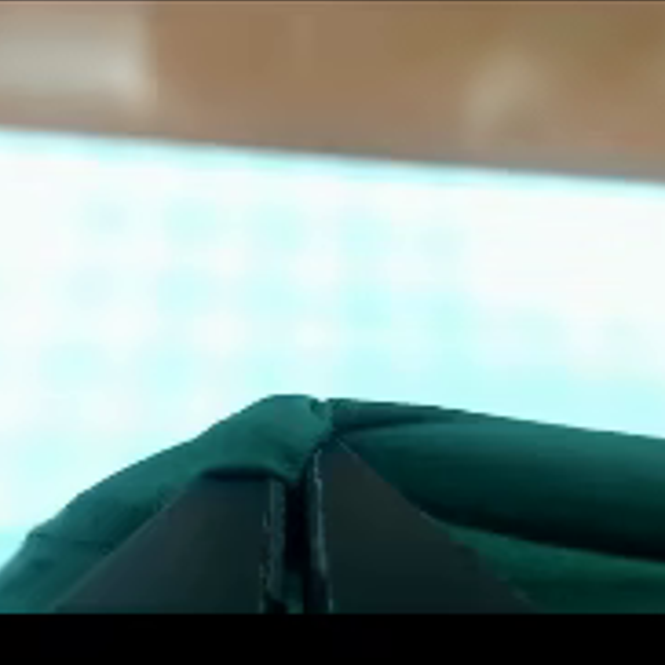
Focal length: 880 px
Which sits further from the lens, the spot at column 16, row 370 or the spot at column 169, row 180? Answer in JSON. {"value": "spot at column 169, row 180"}
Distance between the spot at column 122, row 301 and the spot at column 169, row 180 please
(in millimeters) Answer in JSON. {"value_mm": 133}
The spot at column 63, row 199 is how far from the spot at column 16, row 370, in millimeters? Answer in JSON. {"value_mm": 169}
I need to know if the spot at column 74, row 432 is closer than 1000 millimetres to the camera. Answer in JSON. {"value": true}
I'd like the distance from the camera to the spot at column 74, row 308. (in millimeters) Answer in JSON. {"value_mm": 689}
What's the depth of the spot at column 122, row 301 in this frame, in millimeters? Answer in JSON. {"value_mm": 698}
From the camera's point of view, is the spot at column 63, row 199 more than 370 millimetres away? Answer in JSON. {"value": true}
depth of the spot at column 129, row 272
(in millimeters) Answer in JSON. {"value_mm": 714}
